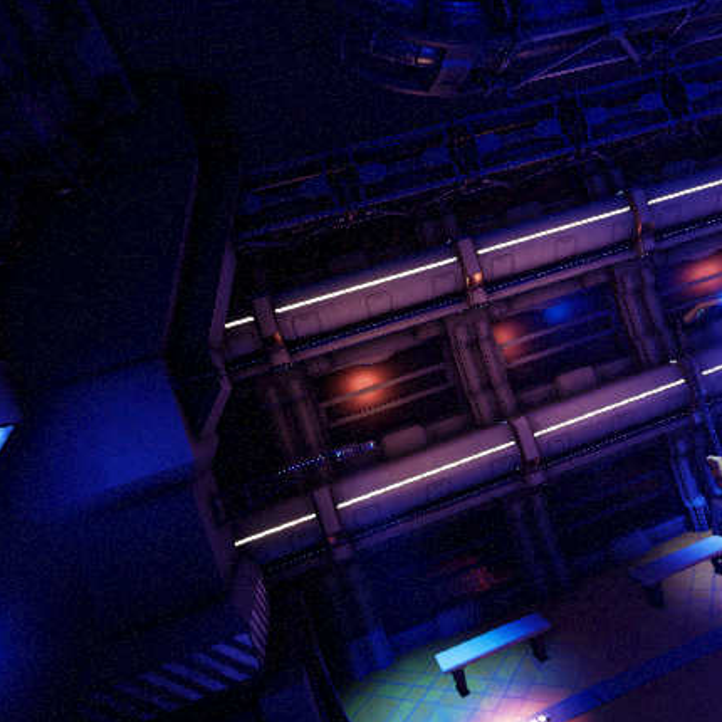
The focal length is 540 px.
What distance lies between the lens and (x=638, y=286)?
14476 mm

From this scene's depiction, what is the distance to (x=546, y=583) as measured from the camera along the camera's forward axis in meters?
13.7

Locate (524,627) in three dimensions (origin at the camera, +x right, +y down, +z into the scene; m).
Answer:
(3.54, 5.70, 11.34)

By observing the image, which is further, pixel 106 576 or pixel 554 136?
pixel 554 136

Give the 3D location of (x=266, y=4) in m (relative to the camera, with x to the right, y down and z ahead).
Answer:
(-1.13, -4.33, 6.60)

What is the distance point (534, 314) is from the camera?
1453cm

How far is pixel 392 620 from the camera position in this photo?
1362 centimetres

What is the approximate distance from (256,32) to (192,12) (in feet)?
3.70

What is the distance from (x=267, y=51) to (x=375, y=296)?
5.46 metres

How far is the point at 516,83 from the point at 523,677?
36.0ft

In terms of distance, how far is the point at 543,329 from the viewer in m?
14.5

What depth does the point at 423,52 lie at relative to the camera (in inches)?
243

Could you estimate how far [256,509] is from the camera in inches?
499

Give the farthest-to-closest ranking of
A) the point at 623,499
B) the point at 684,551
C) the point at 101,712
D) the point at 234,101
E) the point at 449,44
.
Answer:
1. the point at 623,499
2. the point at 684,551
3. the point at 234,101
4. the point at 101,712
5. the point at 449,44

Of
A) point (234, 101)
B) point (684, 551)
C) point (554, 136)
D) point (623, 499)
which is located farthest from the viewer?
point (623, 499)

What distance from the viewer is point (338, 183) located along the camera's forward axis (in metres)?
10.5

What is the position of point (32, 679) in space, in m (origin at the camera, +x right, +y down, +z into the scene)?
(-4.98, 4.86, 8.45)

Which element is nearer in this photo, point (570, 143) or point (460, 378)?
point (570, 143)

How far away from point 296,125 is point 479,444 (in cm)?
849

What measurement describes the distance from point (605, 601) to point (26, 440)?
12536mm

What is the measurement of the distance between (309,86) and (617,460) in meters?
12.2

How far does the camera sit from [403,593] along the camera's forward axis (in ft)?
44.7

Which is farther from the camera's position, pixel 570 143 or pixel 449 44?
pixel 570 143
